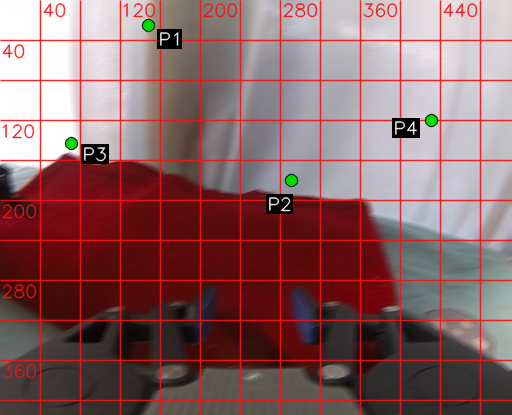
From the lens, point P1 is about 30.0 centimeters away.
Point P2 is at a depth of 42.4 centimeters.
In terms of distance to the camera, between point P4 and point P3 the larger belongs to point P3.
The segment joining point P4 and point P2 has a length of 23.6 centimeters.
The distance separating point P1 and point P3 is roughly 30.4 centimeters.
